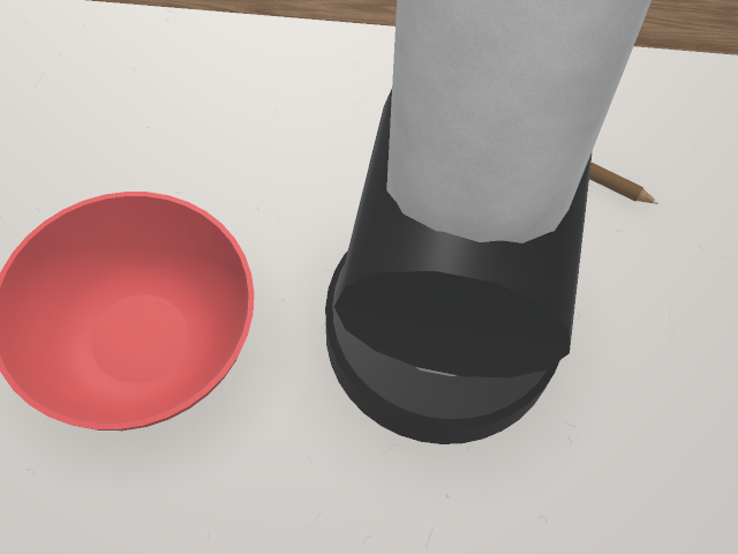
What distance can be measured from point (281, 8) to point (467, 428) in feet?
4.775

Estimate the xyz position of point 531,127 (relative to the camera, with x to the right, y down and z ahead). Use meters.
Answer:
(0.051, -0.047, 0.284)

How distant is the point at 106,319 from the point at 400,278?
23.2 centimetres

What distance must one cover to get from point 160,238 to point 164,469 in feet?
0.426

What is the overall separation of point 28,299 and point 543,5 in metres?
0.355

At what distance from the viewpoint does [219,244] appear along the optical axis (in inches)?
19.69

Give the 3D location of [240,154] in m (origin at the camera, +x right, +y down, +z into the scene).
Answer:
(-0.082, -0.078, 0.575)

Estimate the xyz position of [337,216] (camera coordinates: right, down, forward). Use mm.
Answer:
(-19, -37, 557)

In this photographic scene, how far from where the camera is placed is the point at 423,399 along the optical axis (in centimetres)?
46.8

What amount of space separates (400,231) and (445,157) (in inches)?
2.23

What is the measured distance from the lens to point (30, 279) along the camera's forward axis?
492 millimetres

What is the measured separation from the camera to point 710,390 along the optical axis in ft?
1.684

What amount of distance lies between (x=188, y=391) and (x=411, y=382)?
120 mm

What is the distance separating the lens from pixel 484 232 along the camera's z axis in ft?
1.117

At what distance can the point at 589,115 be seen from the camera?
0.958 ft

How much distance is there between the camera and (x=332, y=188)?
0.566m

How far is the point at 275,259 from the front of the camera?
21.33 inches

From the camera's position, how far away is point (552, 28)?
24.4 centimetres
